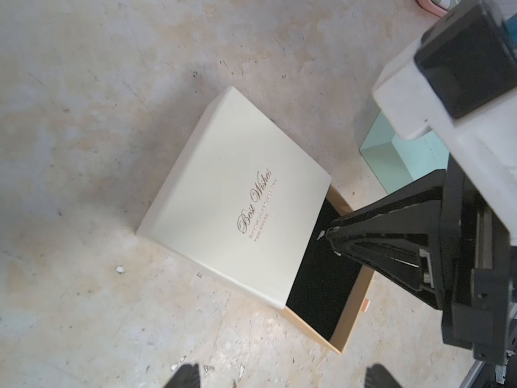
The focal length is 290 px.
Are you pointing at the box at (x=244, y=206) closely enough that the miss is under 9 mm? no
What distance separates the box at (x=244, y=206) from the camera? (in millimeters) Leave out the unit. 166
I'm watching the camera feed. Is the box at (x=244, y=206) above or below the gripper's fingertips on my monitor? above
